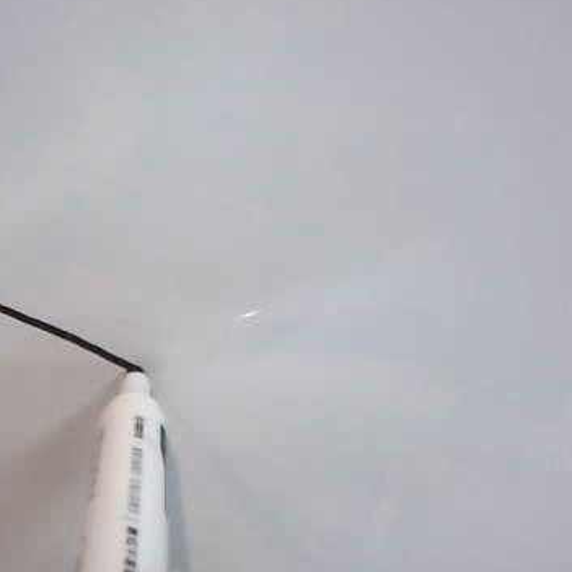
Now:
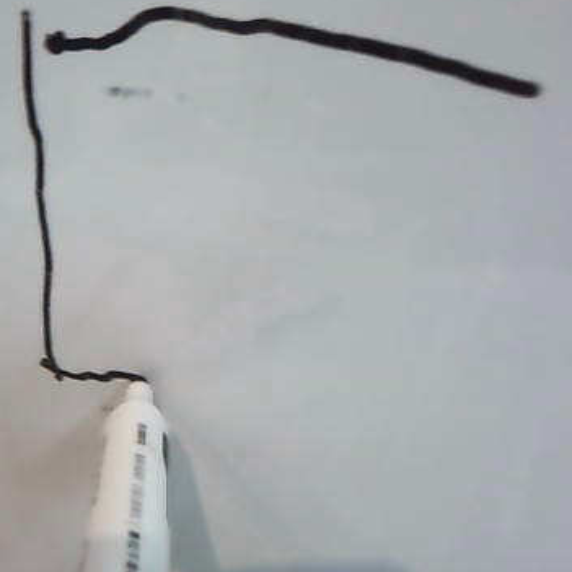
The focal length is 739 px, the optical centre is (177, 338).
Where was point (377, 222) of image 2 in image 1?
[65, 430]
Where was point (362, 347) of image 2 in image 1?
[66, 508]
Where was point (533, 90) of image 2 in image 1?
[137, 370]
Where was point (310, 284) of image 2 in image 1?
[31, 463]
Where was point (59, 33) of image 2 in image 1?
out of view
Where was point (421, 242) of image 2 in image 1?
[91, 445]
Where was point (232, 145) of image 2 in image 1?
out of view
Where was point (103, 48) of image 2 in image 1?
out of view
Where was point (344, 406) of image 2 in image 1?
[60, 546]
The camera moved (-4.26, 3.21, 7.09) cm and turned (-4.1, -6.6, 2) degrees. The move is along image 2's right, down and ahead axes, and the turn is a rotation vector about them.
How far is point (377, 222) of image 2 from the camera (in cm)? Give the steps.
In image 1: (65, 430)
Lens distortion: small
With the camera's turn undone = (65, 430) rotated by (4.1, 6.6, -2) degrees = (154, 378)
Disparity in x = 154 − 377 = -223 px
Pixels from centre = 154 − 177 = -23 px
Depth = (focal length × move right − pixels from centre × move ahead) / disparity = (739 × (-4.26) − (-23) × 7.09) / (-223) = (-3148.14 − (-163.07)) / (-223) = -2985.07 / (-223) = 13.4 cm
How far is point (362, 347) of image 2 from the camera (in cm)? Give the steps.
In image 1: (66, 508)
Lens distortion: small
With the camera's turn undone = (66, 508) rotated by (4.1, 6.6, -2) degrees = (158, 454)
Disparity in x = 158 − 362 = -204 px
Pixels from centre = 158 − 177 = -19 px
Depth = (focal length × move right − pixels from centre × move ahead) / disparity = (739 × (-4.26) − (-19) × 7.09) / (-204) = (-3148.14 − (-134.71)) / (-204) = -3013.43 / (-204) = 14.8 cm
